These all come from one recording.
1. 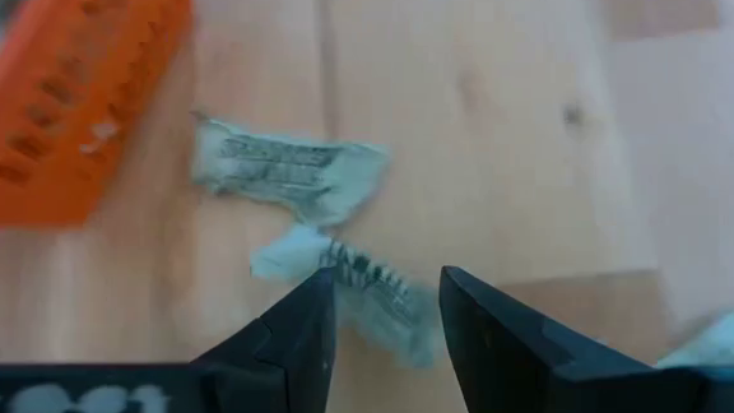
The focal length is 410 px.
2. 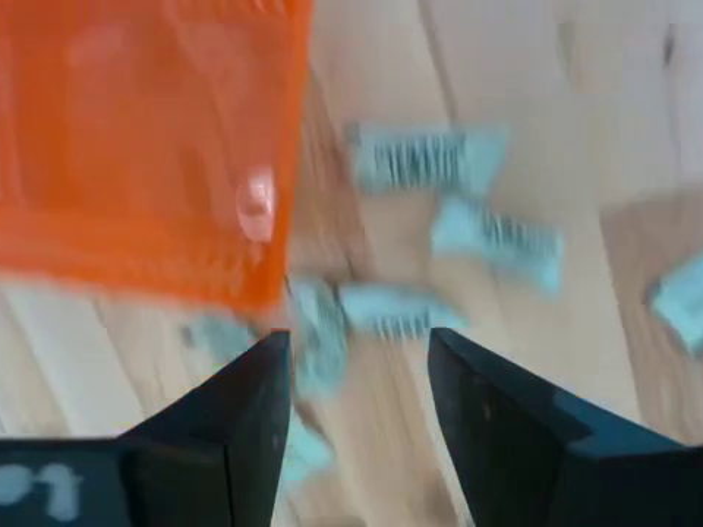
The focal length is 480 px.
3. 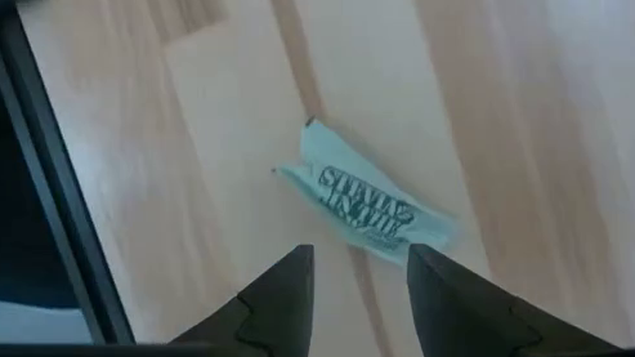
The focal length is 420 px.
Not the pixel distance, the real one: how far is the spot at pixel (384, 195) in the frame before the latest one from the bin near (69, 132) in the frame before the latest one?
about 5.4 inches
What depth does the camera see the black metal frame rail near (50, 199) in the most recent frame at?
about 6.8 inches
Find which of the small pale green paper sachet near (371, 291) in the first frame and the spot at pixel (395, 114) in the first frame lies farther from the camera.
the spot at pixel (395, 114) in the first frame
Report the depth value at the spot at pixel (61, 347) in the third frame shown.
about 1.4 inches
